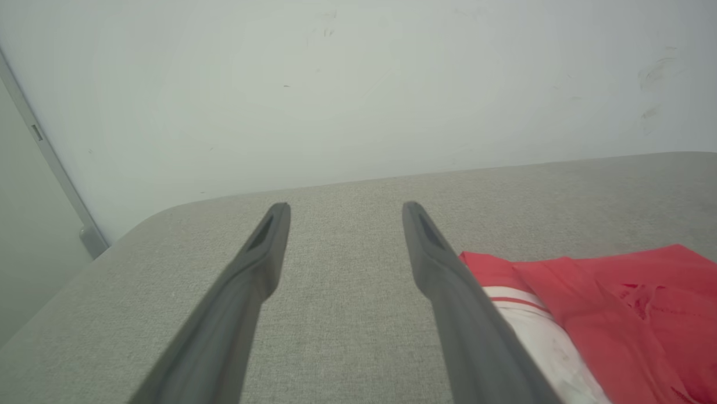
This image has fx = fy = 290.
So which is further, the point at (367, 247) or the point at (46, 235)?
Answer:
the point at (46, 235)
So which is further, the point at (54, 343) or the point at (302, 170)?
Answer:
the point at (302, 170)
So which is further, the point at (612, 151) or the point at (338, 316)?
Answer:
the point at (612, 151)
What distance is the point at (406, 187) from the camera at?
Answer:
46.6 centimeters
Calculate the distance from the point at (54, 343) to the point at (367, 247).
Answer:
33.9 centimeters
